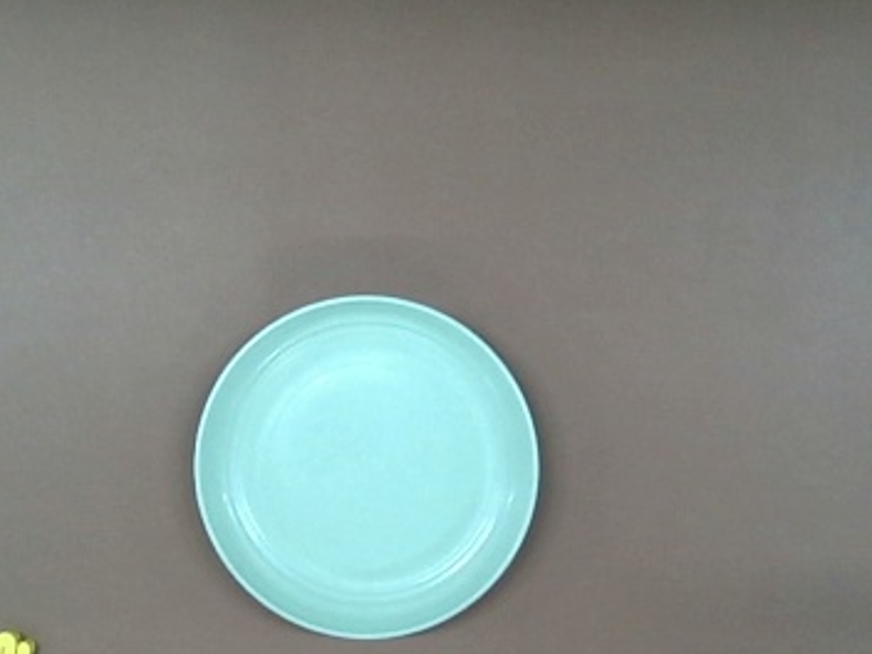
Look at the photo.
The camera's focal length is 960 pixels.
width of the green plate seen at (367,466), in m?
0.200 m
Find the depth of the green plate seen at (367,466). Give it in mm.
574 mm
